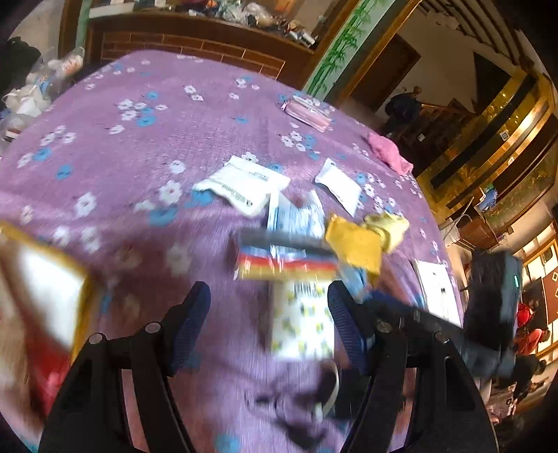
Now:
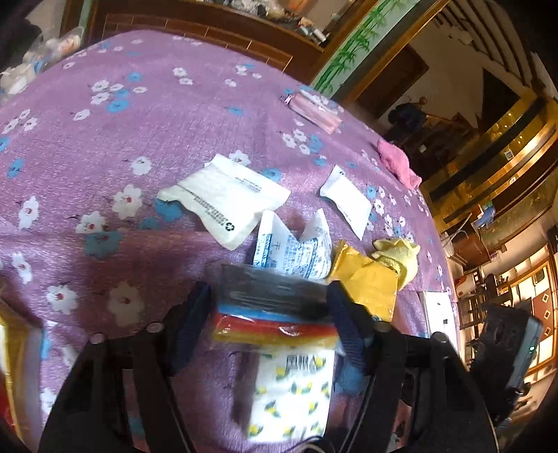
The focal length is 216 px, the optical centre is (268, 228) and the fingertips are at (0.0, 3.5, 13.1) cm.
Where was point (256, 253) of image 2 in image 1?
[269, 219]
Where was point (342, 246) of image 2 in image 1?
[333, 215]
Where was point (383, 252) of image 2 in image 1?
[370, 223]
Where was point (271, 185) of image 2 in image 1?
[276, 175]
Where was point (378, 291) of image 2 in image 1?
[365, 248]
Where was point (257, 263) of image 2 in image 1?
[269, 226]
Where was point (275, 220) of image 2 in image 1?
[280, 198]
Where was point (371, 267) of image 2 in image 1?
[358, 231]
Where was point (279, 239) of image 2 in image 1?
[284, 209]
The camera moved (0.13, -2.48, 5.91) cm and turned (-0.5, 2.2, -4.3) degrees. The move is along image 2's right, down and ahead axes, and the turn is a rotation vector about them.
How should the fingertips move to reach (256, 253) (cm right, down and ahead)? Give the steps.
In image 1: (269, 219)
Lens distortion: small
Without the rotation = (269, 219) rotated by (0.5, -2.2, 4.3) degrees = (261, 217)
Shift in y = 217 - 253 = -36 px
Pixels from centre = 217 - 228 = -11 px
Depth = (focal length * move down - pixels from centre * move ahead) / shift = (216 * (-2.48) - (-11) * 5.91) / (-36) = (-535.68 - (-65.01)) / (-36) = -470.67 / (-36) = 13.1 cm
Right of the camera = (x - centre x) * depth / focal length = (256 - 268) * 13.1 / 216 = -0.7 cm
Down from the camera = (y - centre y) * depth / focal length = (253 - 228) * 13.1 / 216 = 1.5 cm
From the fingertips = (right, down, depth) - fingertips = (-0.7, 1.5, 13.1) - (0.0, 3.5, 13.1) = (-0.7, -2.0, 0.0) cm
Between the fingers? no
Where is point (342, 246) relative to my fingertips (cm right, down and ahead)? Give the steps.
In image 1: (333, 215)
Lens distortion: small
Without the rotation = (333, 215) rotated by (0.5, -2.2, 4.3) degrees = (325, 218)
Shift in y = 218 - 246 = -28 px
Pixels from centre = 218 - 228 = -10 px
Depth = (focal length * move down - pixels from centre * move ahead) / shift = (216 * (-2.48) - (-10) * 5.91) / (-28) = (-535.68 - (-59.1)) / (-28) = -476.58 / (-28) = 17.0 cm
Right of the camera ≈ 6.1 cm
Down from the camera ≈ 1.4 cm
From the fingertips = (right, down, depth) - fingertips = (6.1, 1.4, 17.0) - (0.0, 3.5, 13.1) = (6.1, -2.1, 3.9) cm
Between the fingers? no
